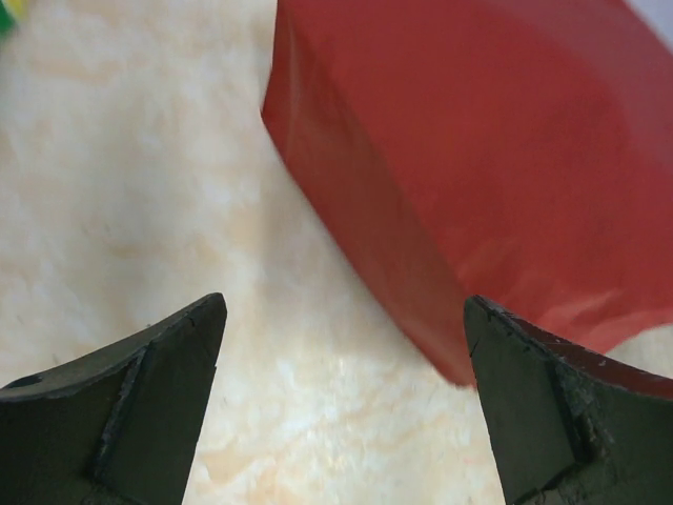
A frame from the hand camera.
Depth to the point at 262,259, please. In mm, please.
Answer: 325 millimeters.
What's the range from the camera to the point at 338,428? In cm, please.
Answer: 33.4 centimeters.
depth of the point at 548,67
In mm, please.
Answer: 265 millimeters.
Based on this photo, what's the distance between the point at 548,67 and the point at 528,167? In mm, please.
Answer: 94 millimeters.
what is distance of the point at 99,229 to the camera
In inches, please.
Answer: 11.2 inches.
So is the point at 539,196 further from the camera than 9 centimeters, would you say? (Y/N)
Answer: Y.
